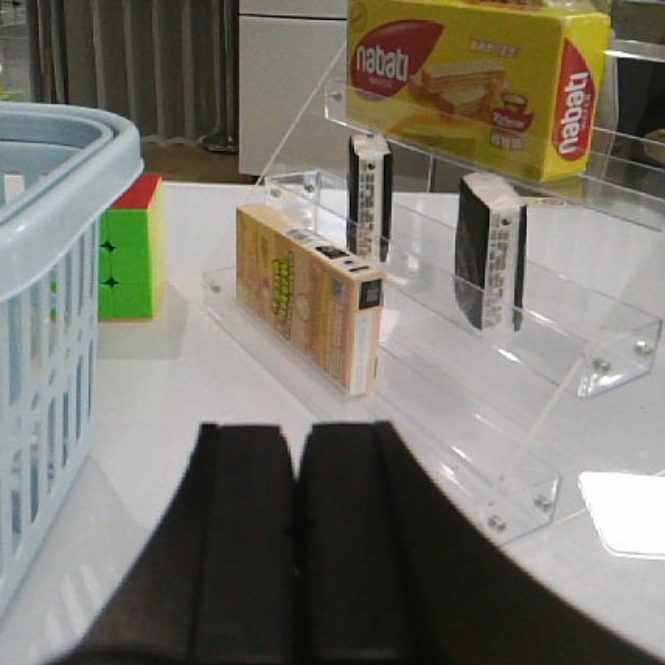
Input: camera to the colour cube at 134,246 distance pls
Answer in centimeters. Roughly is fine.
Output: 55cm
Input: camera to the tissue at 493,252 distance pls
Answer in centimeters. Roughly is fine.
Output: 40cm
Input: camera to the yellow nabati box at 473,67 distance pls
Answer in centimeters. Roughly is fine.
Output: 46cm
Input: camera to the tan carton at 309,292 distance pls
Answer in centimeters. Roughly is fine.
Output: 49cm
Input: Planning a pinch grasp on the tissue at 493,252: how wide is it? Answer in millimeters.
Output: 39mm
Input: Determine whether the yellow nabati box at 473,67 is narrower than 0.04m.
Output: no
